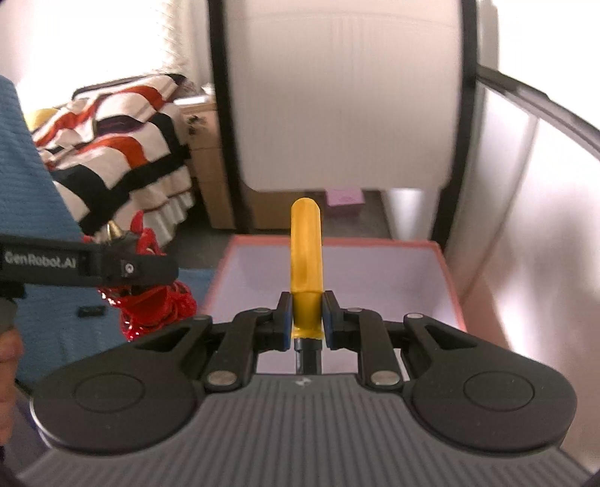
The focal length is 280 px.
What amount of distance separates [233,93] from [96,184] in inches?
20.26

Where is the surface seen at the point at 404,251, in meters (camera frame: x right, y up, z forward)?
(0.141, -0.026, 0.380)

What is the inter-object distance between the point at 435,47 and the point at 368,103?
118 mm

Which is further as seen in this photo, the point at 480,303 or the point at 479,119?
the point at 480,303

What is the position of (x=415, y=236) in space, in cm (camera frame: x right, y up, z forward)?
(30.0, -0.8, 72.3)

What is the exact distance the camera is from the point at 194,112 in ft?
2.676

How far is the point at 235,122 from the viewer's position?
32.3 cm

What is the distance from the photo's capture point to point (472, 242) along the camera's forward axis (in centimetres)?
34.5

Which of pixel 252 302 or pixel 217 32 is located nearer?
pixel 217 32

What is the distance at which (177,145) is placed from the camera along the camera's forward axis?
908 millimetres

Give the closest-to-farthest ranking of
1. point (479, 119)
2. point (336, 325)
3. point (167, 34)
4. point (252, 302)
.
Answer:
point (336, 325) → point (479, 119) → point (252, 302) → point (167, 34)

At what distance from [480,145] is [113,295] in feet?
1.381

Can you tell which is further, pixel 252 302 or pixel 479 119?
pixel 252 302

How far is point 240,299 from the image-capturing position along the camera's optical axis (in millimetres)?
410

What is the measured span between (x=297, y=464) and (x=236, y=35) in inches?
14.27

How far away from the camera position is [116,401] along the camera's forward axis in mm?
41

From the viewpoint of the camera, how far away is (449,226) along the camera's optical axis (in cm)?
39.2

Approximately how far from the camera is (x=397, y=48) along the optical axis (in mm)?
262

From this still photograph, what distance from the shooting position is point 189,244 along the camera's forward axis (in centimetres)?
113.9

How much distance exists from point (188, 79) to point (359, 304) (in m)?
1.146

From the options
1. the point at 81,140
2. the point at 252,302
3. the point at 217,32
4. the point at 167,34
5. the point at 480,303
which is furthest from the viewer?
the point at 167,34

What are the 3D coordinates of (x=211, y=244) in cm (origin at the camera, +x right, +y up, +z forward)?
(-39.7, -4.7, 113.4)

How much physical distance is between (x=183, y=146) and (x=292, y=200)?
47.2cm
